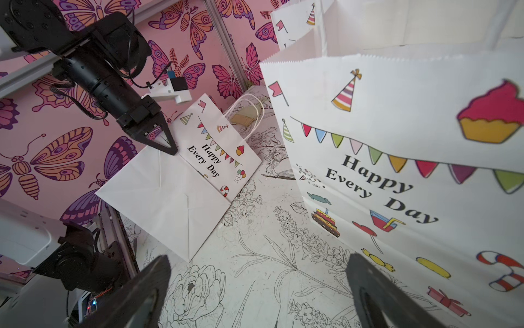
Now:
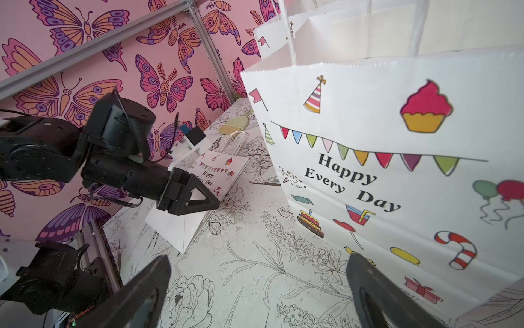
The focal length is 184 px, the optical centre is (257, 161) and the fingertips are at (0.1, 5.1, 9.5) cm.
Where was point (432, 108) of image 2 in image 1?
[504, 114]
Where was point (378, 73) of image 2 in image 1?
[434, 68]
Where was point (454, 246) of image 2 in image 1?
[500, 268]
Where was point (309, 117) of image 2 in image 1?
[336, 115]
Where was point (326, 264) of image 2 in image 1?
[340, 265]
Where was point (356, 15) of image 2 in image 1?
out of view
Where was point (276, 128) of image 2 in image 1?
[297, 125]
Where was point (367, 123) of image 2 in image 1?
[410, 127]
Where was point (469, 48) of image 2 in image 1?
out of view
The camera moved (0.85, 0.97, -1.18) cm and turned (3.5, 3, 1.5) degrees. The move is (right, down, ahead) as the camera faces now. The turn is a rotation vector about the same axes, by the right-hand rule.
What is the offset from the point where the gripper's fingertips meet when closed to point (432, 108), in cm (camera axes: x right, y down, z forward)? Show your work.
In image 1: (504, 114)
Lens distortion: small
Without the rotation = (504, 114) rotated by (-3.5, -3, -1.5) degrees = (475, 123)
Disparity in x = 475 - 432 = 43 px
Pixels from centre = 475 - 257 = 218 px
Depth = (focal length · move right - pixels from centre · move ahead) / disparity = (184 · 0.85 - 218 · (-1.18)) / 43 = (156.4 - (-257.24)) / 43 = 413.64 / 43 = 9.6 cm
Right of the camera ≈ 9.2 cm
Down from the camera ≈ -2.6 cm
Offset = (right, down, depth) - fingertips = (9.2, -2.6, 9.6) - (0.1, 5.1, 9.5) = (9.1, -7.7, 0.1) cm
If I closed now, would that point be between the fingertips? no
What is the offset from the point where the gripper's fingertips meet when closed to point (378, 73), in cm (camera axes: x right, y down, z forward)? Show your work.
In image 1: (434, 68)
Lens distortion: small
Without the rotation = (434, 68) rotated by (-3.5, -3, -1.5) degrees = (410, 81)
Disparity in x = 410 - 378 = 32 px
Pixels from centre = 410 - 257 = 153 px
Depth = (focal length · move right - pixels from centre · move ahead) / disparity = (184 · 0.85 - 153 · (-1.18)) / 32 = (156.4 - (-180.54)) / 32 = 336.94 / 32 = 10.5 cm
Right of the camera ≈ 6.9 cm
Down from the camera ≈ -4.7 cm
Offset = (right, down, depth) - fingertips = (6.9, -4.7, 10.5) - (0.1, 5.1, 9.5) = (6.8, -9.8, 1.0) cm
If I closed now, would that point be between the fingertips? no
